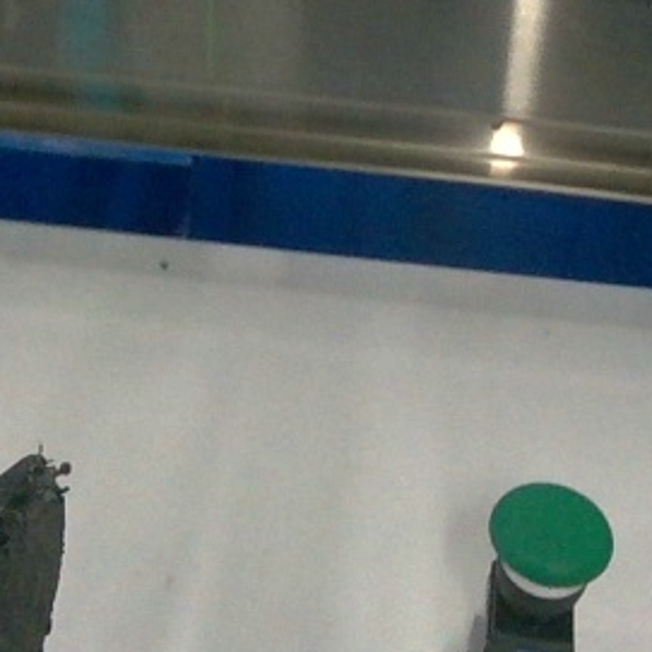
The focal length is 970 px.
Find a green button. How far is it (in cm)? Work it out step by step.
Location: (552, 532)
Edges: (492, 535), (612, 535)
Size in the image = 612 - 492 = 120 px
Real size ≈ 3.7 cm
Depth = focal length × real size / size in the image = 970 × 3.7 / 120 = 29.9 cm
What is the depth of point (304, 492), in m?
0.40
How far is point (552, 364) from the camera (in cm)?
47.5
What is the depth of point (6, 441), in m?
0.41
